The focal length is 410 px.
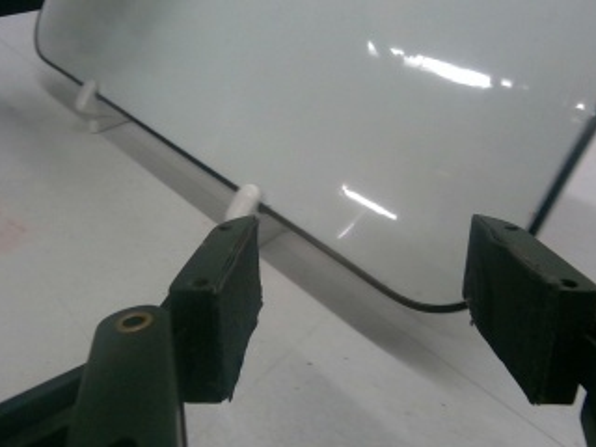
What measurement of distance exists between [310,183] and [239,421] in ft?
0.325

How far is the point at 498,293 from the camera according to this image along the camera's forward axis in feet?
0.274

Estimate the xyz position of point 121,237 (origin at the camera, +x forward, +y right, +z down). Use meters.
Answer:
(0.221, -0.093, 0.007)

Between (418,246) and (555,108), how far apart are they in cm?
6.6

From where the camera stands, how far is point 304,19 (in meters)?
0.190

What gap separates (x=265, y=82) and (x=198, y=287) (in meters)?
0.152

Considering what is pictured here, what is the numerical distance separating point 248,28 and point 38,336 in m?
0.173

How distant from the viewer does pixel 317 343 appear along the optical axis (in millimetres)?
171

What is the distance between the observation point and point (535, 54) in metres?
0.134

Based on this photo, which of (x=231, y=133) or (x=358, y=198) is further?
(x=231, y=133)

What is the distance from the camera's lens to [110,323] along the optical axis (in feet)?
0.226

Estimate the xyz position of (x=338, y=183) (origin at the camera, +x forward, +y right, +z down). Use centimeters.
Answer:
(17.2, 1.7, -1.7)

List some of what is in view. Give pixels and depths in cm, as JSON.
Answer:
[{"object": "whiteboard", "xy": [418, 140], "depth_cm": 15.4}]

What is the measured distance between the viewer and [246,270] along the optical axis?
0.289 ft

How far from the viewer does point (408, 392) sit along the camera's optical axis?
0.504 feet

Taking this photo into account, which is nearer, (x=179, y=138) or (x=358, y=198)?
(x=358, y=198)

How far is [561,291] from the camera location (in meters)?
0.065

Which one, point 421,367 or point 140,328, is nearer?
point 140,328
